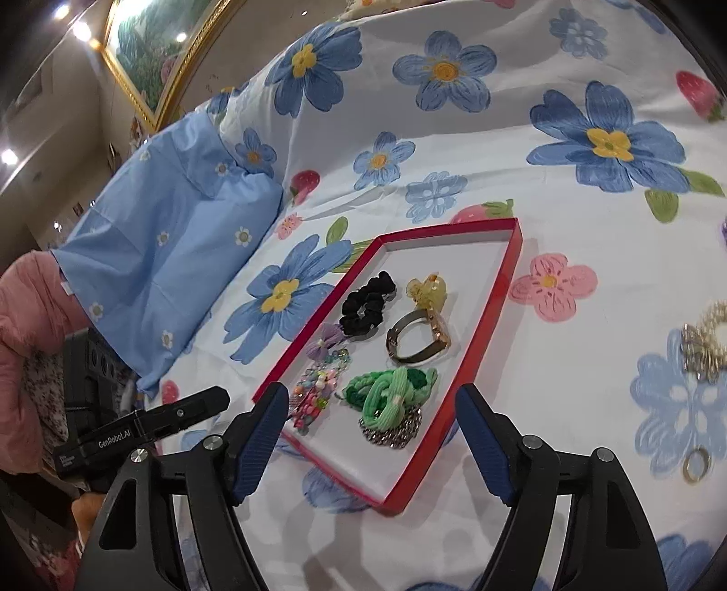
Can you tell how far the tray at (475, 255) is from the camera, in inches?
11.4 inches

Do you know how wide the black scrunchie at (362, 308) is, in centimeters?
7.6 centimeters

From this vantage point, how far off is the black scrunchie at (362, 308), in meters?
0.322 meters

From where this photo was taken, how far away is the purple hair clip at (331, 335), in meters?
0.300 meters

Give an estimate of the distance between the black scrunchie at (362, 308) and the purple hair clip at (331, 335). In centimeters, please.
4.9 centimeters

